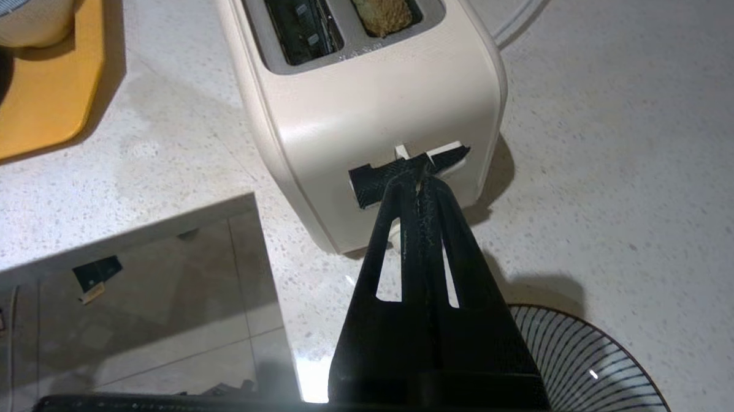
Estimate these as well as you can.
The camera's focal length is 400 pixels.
<question>how far away is the lever near 376,183 from the camera in this shot
Tell me briefly.</question>
<answer>Estimated at 19.3 centimeters.</answer>
<question>how far away is point 612,176 from the camera in this shot
Tell me briefly.</question>
<answer>Estimated at 33.6 centimeters.</answer>
<question>how far away is point 707,271 from the camera in this shot
Tell me briefly.</question>
<answer>Estimated at 30.1 centimeters.</answer>
<question>how far away is point 657,267 from the camera in this shot
Tell me briefly.</question>
<answer>Estimated at 30.5 centimeters.</answer>
<question>how far away is point 30,14 from the camera in this shot
Tell me briefly.</question>
<answer>Estimated at 37.7 centimeters.</answer>
<question>how far away is point 638,122 from the camera in this shot
Tell me briefly.</question>
<answer>Estimated at 35.4 centimeters.</answer>
